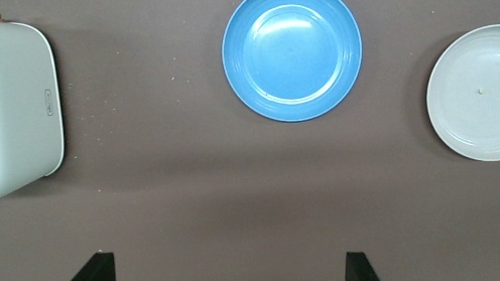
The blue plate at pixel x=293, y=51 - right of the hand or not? Yes.
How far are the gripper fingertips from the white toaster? Looks like 42.8 cm.
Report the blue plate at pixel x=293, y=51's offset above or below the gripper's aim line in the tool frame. Shift 11.5 cm up.
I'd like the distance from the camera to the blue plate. It's about 56.9 cm away.
